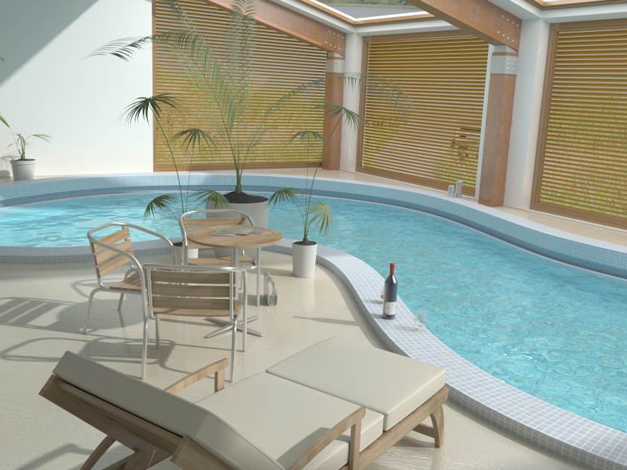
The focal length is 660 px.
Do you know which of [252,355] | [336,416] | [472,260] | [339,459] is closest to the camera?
[339,459]

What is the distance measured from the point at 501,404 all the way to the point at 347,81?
1183cm

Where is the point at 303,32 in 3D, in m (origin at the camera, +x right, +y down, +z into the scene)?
(-0.22, -4.34, 14.01)

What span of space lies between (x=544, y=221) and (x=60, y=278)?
6982 millimetres

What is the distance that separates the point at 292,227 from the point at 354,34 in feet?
20.6

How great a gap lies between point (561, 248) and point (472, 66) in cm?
497

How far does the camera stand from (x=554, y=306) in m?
6.65

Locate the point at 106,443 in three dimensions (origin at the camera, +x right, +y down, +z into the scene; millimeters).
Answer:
(-788, 795, 2534)

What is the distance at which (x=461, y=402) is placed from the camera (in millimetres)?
3859

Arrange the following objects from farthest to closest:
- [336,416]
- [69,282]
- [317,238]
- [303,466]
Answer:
[317,238] → [69,282] → [336,416] → [303,466]

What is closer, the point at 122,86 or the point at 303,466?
the point at 303,466

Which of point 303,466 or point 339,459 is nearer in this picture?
point 303,466

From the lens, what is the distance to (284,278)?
632 cm

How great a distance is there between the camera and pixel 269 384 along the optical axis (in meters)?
3.06

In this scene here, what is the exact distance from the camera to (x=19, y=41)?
1151cm

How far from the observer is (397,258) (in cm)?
831

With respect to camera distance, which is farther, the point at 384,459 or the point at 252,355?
the point at 252,355

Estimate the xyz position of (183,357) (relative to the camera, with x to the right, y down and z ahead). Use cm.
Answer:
(-86, 82, 440)

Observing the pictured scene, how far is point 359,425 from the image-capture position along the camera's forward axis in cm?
259

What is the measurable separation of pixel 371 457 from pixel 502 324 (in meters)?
3.60

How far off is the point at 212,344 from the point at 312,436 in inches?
85.0

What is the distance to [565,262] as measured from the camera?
8480mm

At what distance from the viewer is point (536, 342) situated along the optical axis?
18.5 ft
